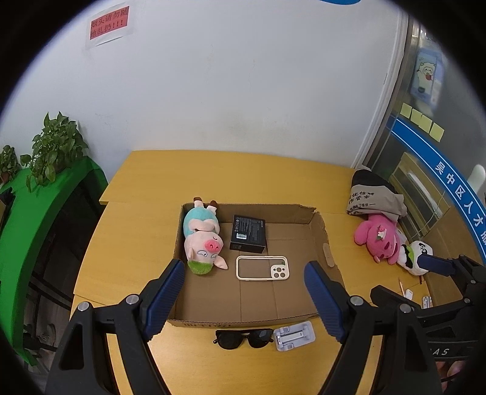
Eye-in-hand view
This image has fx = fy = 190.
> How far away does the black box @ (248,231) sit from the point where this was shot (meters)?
Approximately 0.550 m
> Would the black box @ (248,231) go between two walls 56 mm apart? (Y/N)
N
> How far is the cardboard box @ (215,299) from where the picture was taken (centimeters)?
Approximately 43.7 cm
